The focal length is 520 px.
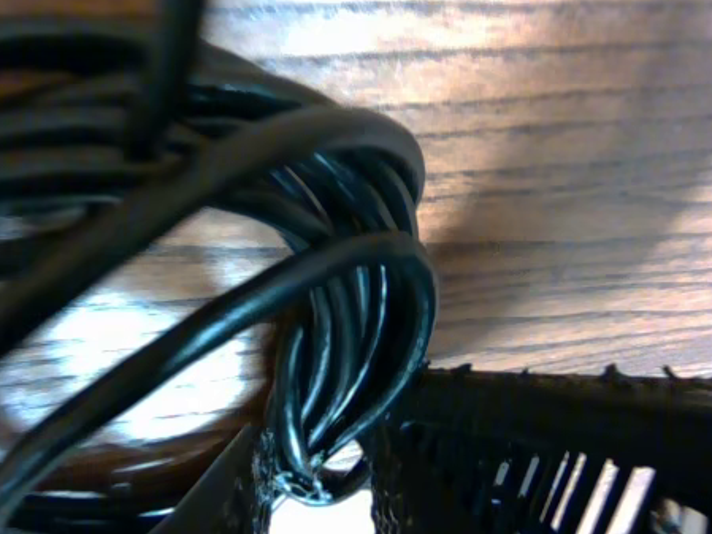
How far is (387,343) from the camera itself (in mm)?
108

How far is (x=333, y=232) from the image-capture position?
93 millimetres

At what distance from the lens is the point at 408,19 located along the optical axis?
8.8 centimetres

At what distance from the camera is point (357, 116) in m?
0.088

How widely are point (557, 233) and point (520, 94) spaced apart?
0.038m

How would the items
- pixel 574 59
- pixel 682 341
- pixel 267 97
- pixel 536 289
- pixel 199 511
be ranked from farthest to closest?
1. pixel 682 341
2. pixel 536 289
3. pixel 574 59
4. pixel 267 97
5. pixel 199 511

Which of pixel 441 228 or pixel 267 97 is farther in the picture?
pixel 441 228

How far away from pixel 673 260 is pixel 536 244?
53 mm

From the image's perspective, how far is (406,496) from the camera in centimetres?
6.9

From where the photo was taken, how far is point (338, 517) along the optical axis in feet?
0.493

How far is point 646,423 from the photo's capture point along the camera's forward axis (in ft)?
0.260

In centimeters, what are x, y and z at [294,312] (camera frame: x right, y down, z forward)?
(-1.3, 0.9, 10.4)

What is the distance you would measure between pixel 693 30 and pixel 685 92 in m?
0.014

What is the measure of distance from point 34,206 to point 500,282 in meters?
0.100

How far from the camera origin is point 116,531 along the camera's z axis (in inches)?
4.58

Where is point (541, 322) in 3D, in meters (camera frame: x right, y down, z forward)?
(0.050, 0.015, 0.142)

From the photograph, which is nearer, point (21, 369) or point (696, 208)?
point (21, 369)

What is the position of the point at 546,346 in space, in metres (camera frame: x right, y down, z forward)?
(0.053, 0.022, 0.148)

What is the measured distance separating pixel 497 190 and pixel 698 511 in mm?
67

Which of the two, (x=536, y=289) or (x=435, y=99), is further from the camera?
(x=536, y=289)

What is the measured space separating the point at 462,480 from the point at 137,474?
2.85 inches

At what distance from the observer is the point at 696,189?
0.457 feet

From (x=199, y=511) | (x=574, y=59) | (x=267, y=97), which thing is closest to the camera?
(x=199, y=511)
